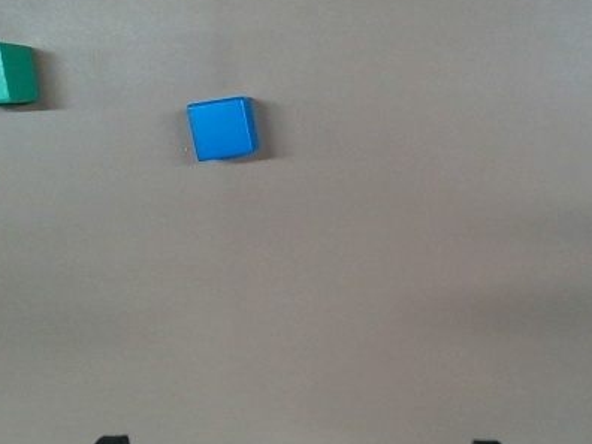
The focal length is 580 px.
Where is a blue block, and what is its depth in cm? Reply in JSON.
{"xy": [220, 124], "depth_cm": 49.9}
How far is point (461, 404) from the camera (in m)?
0.62
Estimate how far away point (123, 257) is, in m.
0.58
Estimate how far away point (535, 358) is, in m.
0.61
